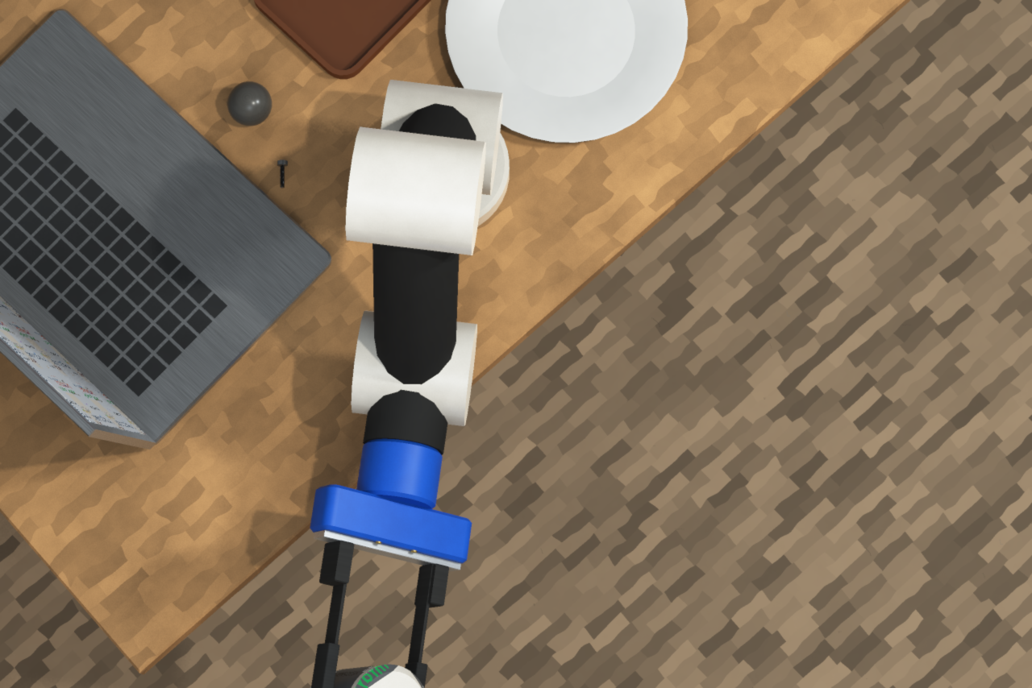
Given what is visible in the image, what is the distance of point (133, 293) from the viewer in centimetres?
219.7

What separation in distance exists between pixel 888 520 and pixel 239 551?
111.5cm

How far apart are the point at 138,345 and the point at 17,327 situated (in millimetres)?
123

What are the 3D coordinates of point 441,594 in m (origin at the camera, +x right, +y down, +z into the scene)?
(-0.062, 0.207, 2.068)

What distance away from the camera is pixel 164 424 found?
7.144 ft

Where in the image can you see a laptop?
(128,242)

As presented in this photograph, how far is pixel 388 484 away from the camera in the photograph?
2.044m

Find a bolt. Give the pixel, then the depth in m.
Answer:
[282,166], 2.225 m

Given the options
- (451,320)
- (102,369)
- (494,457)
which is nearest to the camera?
(451,320)

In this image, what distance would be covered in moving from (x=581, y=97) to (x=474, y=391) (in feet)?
2.902

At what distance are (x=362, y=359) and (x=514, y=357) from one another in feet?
3.358

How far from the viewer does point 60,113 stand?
2228 mm

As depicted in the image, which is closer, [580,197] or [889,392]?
[580,197]

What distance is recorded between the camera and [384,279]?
6.399 feet

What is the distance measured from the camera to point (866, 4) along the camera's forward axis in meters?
2.259

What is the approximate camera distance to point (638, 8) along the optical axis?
2252mm

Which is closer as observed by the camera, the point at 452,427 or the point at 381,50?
the point at 381,50

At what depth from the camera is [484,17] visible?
7.375 ft

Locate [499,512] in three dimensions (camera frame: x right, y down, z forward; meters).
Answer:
(-0.020, 0.205, 3.044)
